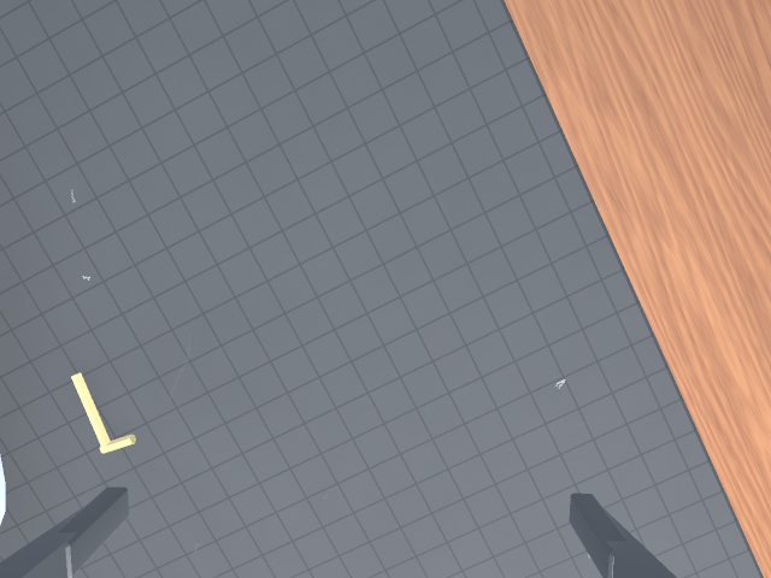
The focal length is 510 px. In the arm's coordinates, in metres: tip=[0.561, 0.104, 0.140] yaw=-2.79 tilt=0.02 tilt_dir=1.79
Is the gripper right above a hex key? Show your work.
Hex key: at (96, 419)
Spot straight below the gripper: (368, 378)
Error right in the image ≈ -0.111 m
Error up in the image ≈ -0.017 m
Image right, in the arm's axes = (cos(yaw), sin(yaw)) = (cos(-2.79), sin(-2.79)) = (-0.939, -0.344)
Image up, in the arm's axes = (-sin(yaw), cos(yaw)) = (0.344, -0.939)
Move = error right × image right + error up × image up = -0.111 × (-0.939, -0.344) + (-0.017) × (0.344, -0.939) = (0.098, 0.054) m
Goal = tip + move = (0.561, 0.104) + (0.098, 0.054) = (0.659, 0.158) m
Length of the move = √(0.098² + 0.054²) = 0.112 m
Lined up (within 0.02 m)? 0.112 ≥ 0.02, so no
